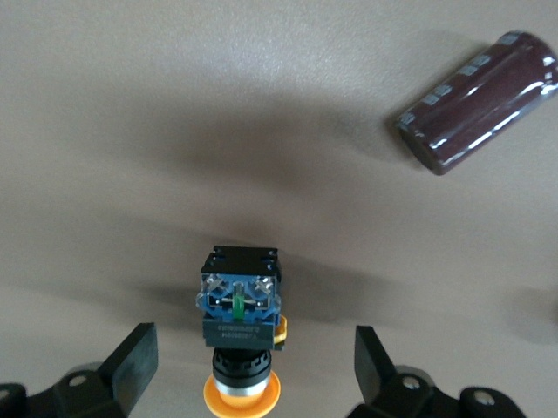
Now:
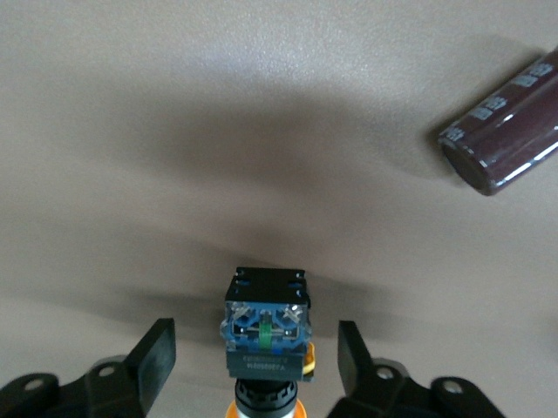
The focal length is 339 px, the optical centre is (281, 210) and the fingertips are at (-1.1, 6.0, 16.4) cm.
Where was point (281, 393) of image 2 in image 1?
[254, 361]
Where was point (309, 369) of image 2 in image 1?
[280, 339]
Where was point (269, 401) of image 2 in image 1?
[243, 368]
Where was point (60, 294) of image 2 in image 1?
[59, 285]
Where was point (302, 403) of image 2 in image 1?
[276, 373]
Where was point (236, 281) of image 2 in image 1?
[213, 258]
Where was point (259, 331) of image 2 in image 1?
[233, 302]
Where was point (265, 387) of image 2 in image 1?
[240, 356]
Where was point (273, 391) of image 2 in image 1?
[247, 360]
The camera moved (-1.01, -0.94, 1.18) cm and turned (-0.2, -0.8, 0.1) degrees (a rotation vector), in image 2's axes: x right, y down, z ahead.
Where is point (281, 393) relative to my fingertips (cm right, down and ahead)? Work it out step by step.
In image 1: (254, 361)
Lens distortion: small
Corrected for the turn = (254, 361) rotated by (0.2, 0.8, -0.1) degrees = (259, 359)
Parallax in y = 359 - 393 = -34 px
Pixels from centre = 359 - 210 = 149 px
Depth = (focal length · move down - pixels from centre · move ahead) / parallax = (339 · (-0.94) - 149 · 1.18) / (-34) = (-318.66 - 175.82) / (-34) = -494.48 / (-34) = 14.5 cm
Right of the camera = (x - centre x) · depth / focal length = (281 - 281) · 14.5 / 339 = 0.0 cm
Down from the camera = (y - centre y) · depth / focal length = (393 - 210) · 14.5 / 339 = 7.8 cm
From the fingertips = (right, down, depth) - fingertips = (0.0, 7.8, 14.5) - (-1.1, 6.0, 16.4) = (1.1, 1.8, -1.9) cm
Between the fingers? maybe
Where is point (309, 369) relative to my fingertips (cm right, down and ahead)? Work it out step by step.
In image 1: (280, 339)
Lens distortion: small
Corrected for the turn = (280, 339) rotated by (0.2, 0.8, -0.1) degrees = (285, 338)
Parallax in y = 338 - 369 = -31 px
Pixels from centre = 338 - 210 = 128 px
Depth = (focal length · move down - pixels from centre · move ahead) / parallax = (339 · (-0.94) - 128 · 1.18) / (-31) = (-318.66 - 151.04) / (-31) = -469.7 / (-31) = 15.2 cm
Right of the camera = (x - centre x) · depth / focal length = (309 - 281) · 15.2 / 339 = 1.3 cm
Down from the camera = (y - centre y) · depth / focal length = (369 - 210) · 15.2 / 339 = 7.1 cm
From the fingertips = (right, down, depth) - fingertips = (1.3, 7.1, 15.2) - (-1.1, 6.0, 16.4) = (2.4, 1.1, -1.2) cm
Between the fingers? maybe
